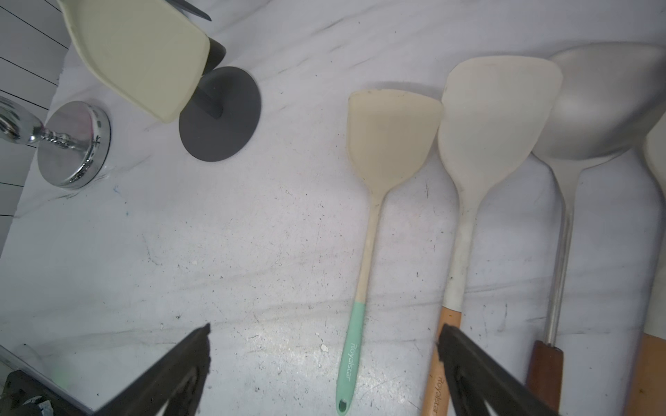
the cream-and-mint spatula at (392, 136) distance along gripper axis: 8 inches
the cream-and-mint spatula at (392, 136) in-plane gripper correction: 3 inches right / 2 inches up
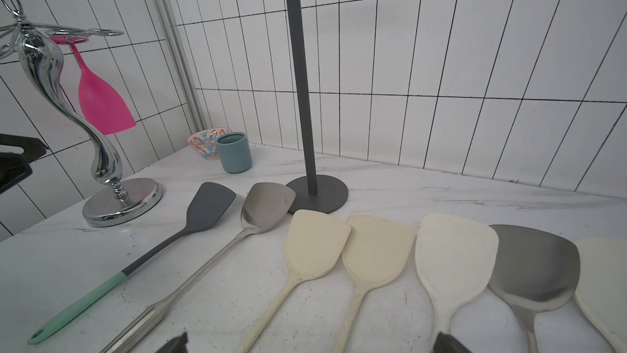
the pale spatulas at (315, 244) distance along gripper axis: 9 inches
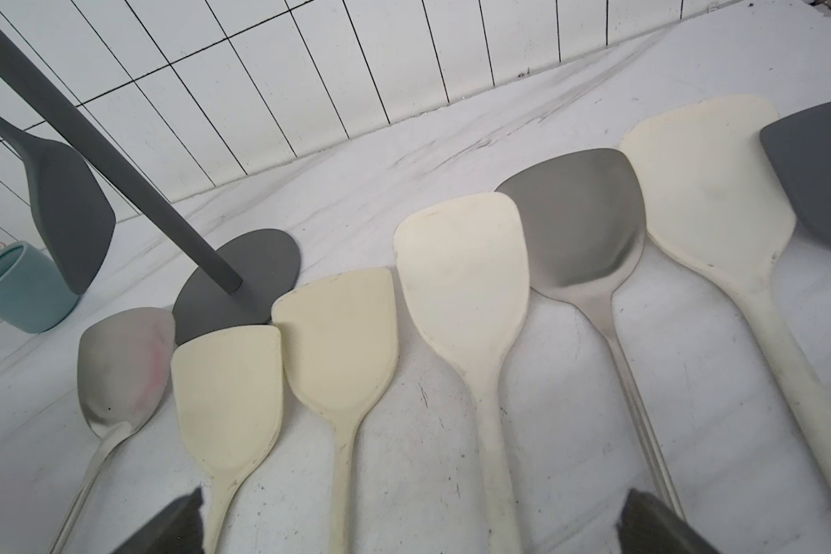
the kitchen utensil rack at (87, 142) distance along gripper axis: 9 inches
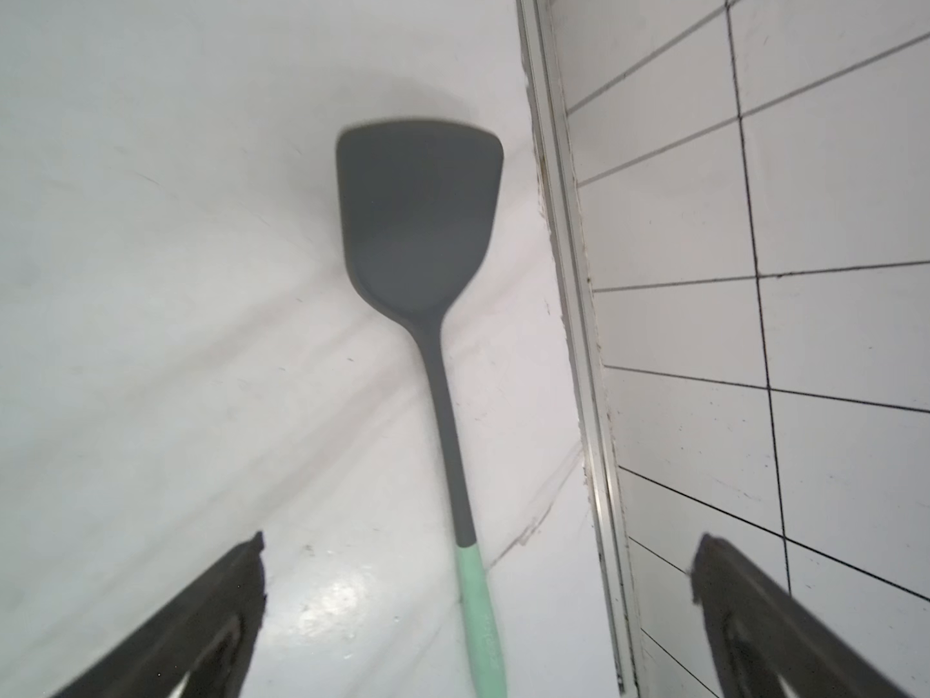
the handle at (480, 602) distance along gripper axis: 4 inches
